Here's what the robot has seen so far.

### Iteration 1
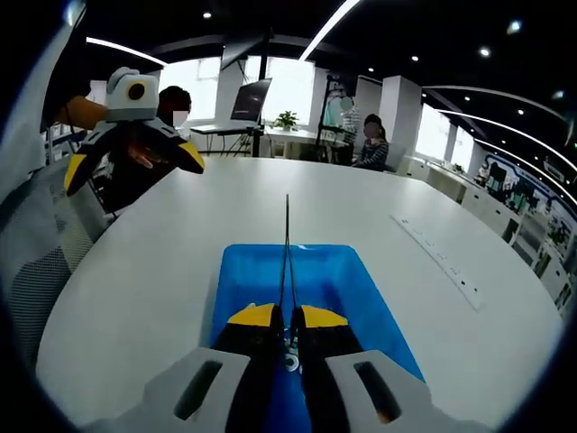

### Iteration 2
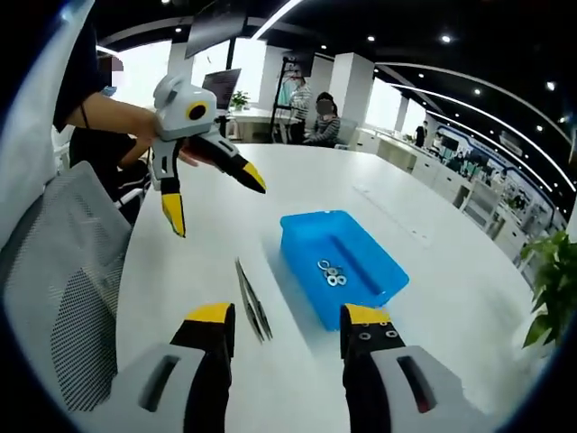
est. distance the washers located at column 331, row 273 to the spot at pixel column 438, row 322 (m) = 0.20
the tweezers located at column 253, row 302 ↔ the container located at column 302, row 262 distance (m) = 0.08
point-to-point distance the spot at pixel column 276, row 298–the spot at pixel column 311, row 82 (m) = 4.99
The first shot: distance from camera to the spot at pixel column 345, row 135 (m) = 2.16
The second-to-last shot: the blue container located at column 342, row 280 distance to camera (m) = 0.18
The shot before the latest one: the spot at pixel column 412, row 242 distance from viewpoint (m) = 0.30
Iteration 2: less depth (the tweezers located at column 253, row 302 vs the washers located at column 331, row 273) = tweezers
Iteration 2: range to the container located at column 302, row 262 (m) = 0.23
